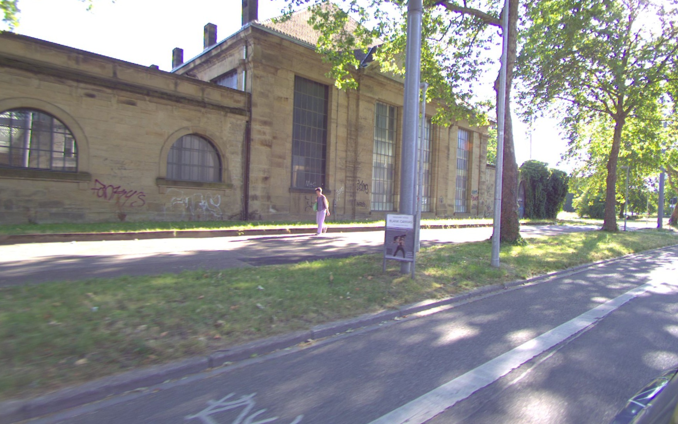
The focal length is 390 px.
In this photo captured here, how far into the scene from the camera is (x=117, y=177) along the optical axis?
13.1 m

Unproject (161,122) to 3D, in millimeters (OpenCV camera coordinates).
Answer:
(-6533, -3145, 14061)

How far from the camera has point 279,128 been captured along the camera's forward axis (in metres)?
17.6

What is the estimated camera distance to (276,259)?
8.73 metres

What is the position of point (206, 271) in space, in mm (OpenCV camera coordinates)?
(-2232, 970, 6492)

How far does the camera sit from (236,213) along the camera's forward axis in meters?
16.3

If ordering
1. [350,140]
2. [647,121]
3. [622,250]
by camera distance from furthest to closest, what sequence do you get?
[647,121]
[350,140]
[622,250]

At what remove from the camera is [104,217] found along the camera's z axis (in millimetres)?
12878

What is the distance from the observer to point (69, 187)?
12164 millimetres

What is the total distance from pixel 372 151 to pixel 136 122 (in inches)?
485

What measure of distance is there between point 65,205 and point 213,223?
454 cm

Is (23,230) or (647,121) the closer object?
(23,230)

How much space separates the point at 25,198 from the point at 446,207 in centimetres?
2324

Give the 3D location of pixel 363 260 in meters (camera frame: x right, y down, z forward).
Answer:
(0.56, 1.10, 9.08)

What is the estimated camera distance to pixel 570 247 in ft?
43.6

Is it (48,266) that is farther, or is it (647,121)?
(647,121)

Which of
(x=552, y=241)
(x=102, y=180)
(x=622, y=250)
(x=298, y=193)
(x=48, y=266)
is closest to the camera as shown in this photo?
(x=48, y=266)

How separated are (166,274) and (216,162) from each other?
10562 mm

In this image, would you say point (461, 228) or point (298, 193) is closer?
point (298, 193)

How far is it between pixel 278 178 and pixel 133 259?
10.3 metres

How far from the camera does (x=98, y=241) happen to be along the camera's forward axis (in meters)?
9.55

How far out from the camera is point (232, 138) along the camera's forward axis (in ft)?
52.7

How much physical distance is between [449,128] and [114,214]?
71.2ft
